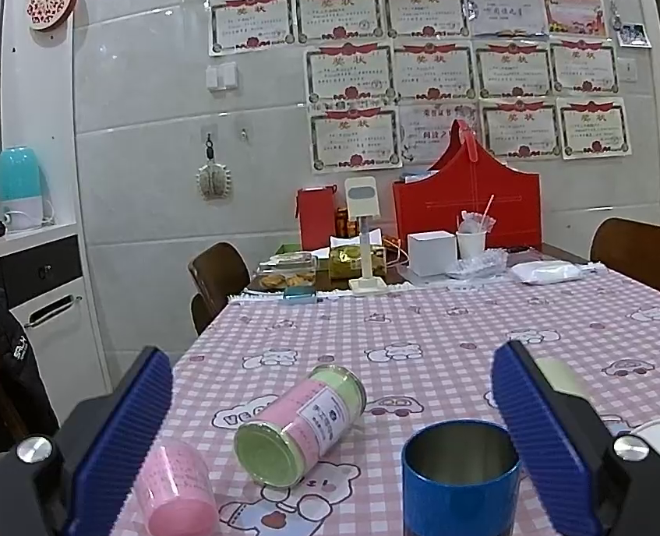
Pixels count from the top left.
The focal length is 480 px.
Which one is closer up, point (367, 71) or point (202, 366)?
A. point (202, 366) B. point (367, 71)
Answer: A. point (202, 366)
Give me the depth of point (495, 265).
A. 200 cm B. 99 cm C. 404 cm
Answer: B. 99 cm
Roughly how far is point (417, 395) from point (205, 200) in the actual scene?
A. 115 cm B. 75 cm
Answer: A. 115 cm
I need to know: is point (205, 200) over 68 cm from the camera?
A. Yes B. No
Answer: A. Yes
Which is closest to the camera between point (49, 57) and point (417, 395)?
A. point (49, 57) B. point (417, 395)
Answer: B. point (417, 395)
